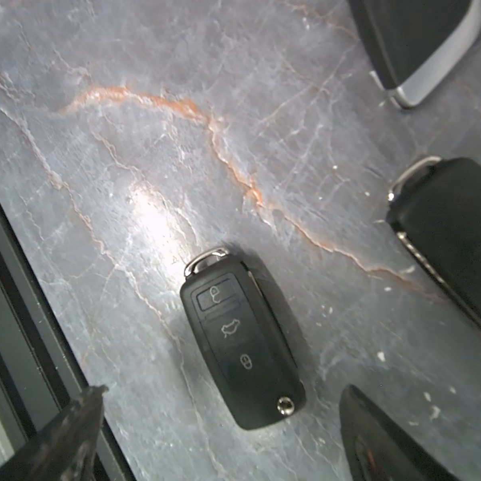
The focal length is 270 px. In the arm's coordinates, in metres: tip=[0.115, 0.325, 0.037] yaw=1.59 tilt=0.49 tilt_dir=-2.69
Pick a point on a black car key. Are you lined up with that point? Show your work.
Black car key: pixel (244, 348)
Spot straight below the gripper: (230, 375)
Error right in the picture ≈ 0.005 m
Error up in the picture ≈ 0.011 m
Picture right, in the arm's axes = (cos(yaw), sin(yaw)) = (cos(1.59), sin(1.59)) = (-0.019, 1.000)
Picture up, in the arm's axes = (-sin(yaw), cos(yaw)) = (-1.000, -0.019)
Move = error right × picture right + error up × picture up = 0.005 × (-0.019, 1.000) + 0.011 × (-1.000, -0.019) = (-0.011, 0.005) m
New position = tip + move = (0.115, 0.325) + (-0.011, 0.005) = (0.104, 0.330) m
Distance to move = √((-0.011)² + 0.005²) = 0.012 m
Lined up (within 0.02 m)? 0.012 < 0.02, so yes
